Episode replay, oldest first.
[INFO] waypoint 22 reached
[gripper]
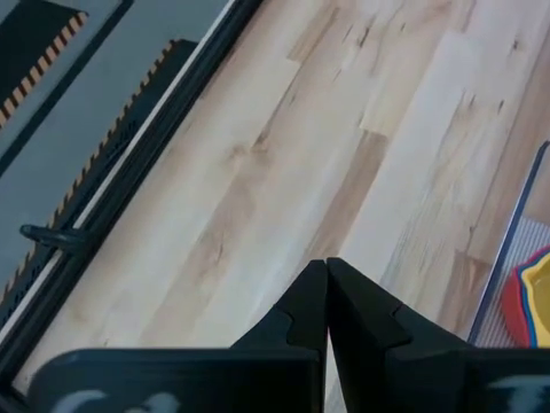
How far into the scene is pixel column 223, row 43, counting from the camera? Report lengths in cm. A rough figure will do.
The camera is 45 cm from pixel column 223, row 43.
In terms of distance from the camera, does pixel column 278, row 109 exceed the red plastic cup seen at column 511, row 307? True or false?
true
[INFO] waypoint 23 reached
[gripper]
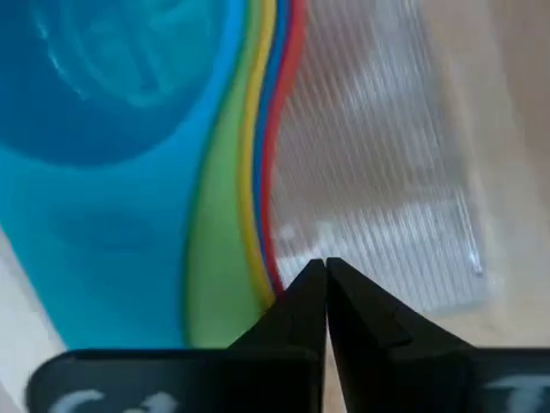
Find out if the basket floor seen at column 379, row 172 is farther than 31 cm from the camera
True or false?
false
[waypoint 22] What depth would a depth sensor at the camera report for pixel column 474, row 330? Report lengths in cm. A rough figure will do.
About 29 cm.
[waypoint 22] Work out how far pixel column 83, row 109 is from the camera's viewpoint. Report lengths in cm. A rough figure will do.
Its depth is about 168 cm.
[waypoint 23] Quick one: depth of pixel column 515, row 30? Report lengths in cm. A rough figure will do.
Around 12 cm.
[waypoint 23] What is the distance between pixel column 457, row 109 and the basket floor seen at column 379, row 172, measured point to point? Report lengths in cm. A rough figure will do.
Somewhere around 3 cm.
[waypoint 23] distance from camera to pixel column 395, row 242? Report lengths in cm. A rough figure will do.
Estimated at 14 cm.
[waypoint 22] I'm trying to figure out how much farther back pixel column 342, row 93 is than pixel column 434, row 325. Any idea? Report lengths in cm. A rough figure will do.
34 cm more distance.
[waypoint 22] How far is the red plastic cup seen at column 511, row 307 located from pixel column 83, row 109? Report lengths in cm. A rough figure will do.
That's roughly 182 cm.
